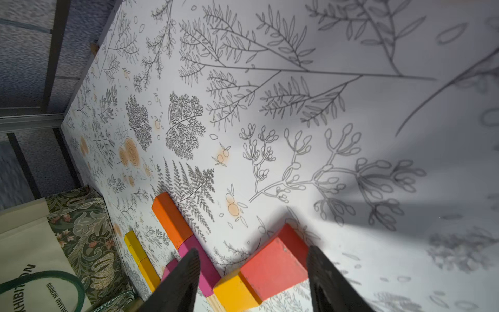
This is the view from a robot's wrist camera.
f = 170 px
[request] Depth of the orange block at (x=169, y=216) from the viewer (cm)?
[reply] 20
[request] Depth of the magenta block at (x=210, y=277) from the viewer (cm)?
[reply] 19
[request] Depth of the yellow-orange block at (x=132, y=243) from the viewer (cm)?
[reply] 34
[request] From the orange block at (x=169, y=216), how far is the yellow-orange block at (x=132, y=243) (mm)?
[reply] 210
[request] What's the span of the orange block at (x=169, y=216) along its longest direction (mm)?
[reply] 59
